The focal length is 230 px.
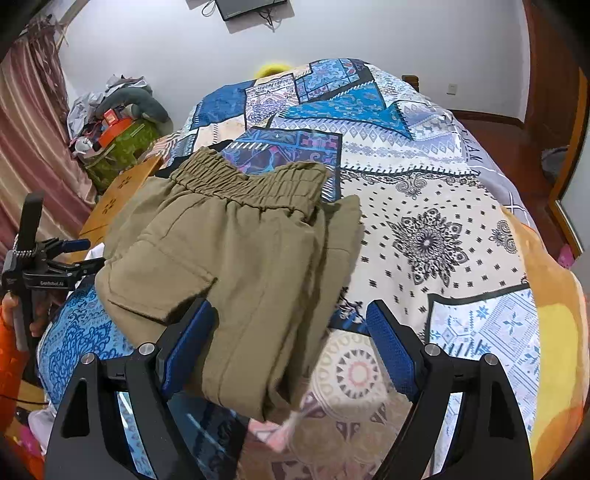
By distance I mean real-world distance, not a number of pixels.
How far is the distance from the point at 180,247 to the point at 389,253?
17.3 cm

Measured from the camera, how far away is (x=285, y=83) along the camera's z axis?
1.991 feet

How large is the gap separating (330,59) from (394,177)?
570 millimetres

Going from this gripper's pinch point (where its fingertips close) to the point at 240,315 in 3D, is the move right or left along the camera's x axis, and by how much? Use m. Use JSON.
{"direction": "left", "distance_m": 0.026}

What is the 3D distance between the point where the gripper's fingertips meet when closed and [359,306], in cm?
4.7

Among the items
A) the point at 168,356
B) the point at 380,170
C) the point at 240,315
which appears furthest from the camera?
the point at 380,170

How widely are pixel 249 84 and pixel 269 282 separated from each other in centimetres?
81.8

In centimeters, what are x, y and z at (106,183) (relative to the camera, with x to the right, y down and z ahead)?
(-146.6, -49.1, 134.4)

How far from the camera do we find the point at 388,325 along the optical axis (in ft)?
0.287

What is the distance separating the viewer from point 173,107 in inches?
52.88

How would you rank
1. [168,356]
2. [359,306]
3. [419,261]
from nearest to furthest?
[168,356]
[359,306]
[419,261]

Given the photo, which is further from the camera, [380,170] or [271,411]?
[380,170]

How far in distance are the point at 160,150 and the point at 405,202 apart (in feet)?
3.458

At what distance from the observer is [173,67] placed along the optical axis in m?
1.079

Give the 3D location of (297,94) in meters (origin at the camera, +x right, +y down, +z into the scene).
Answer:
(0.027, -0.457, 0.586)

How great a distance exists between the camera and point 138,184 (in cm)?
66.0

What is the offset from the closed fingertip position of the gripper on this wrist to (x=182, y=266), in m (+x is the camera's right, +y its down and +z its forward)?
(-0.069, -0.023, 0.005)

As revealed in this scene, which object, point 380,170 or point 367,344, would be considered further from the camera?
point 380,170

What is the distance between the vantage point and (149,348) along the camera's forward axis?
67 mm

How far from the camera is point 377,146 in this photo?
33.7cm

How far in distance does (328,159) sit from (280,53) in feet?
4.239

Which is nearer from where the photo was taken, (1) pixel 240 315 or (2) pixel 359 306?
(1) pixel 240 315

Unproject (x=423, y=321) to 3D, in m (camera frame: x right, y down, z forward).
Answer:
(0.117, 0.066, 0.165)

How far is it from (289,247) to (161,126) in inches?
76.27

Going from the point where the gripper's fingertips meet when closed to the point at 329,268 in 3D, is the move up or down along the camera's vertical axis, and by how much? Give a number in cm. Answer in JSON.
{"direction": "up", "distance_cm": 2.1}

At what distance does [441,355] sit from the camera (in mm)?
62

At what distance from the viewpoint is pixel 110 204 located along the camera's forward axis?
659 millimetres
